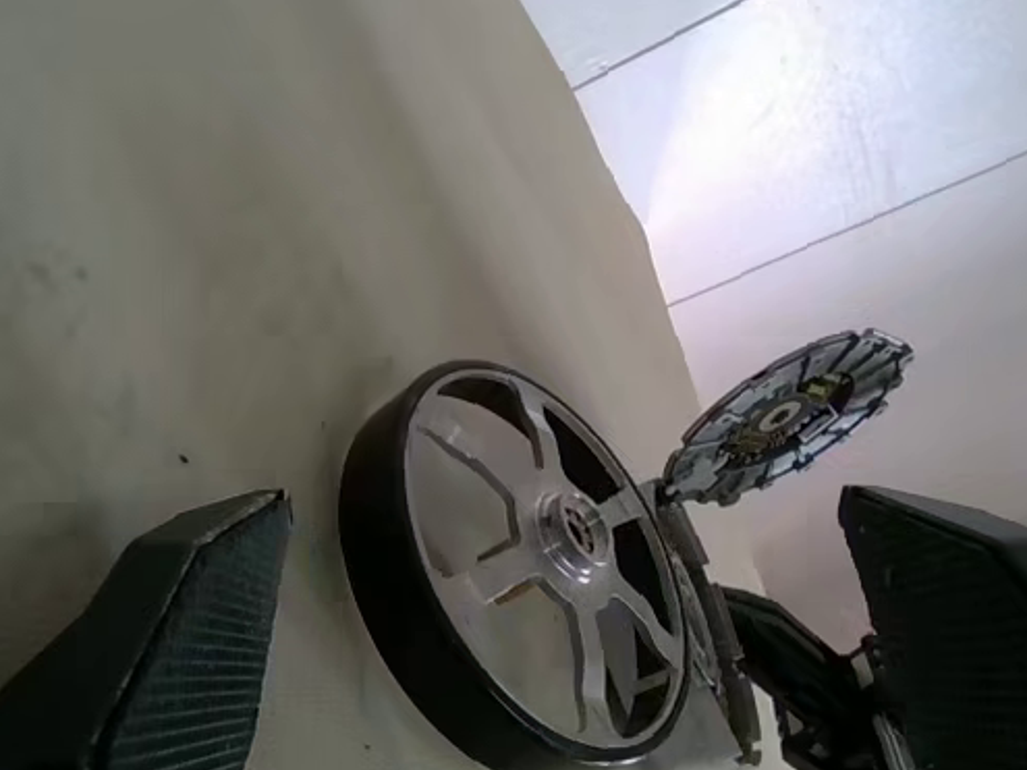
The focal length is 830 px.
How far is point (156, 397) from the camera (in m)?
0.115
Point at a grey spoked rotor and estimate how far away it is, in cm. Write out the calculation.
Pixel: (762, 434)
Endpoints: (669, 495), (902, 340)
Span in the image = √((902 − 669)² + (495 − 340)²) = 280 px
True span ≈ 9.1 cm
Depth = focal length × true span / span in the image = 830 × 9.1 / 280 = 27.0 cm
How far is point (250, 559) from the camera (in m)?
0.089
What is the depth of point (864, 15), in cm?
72.7
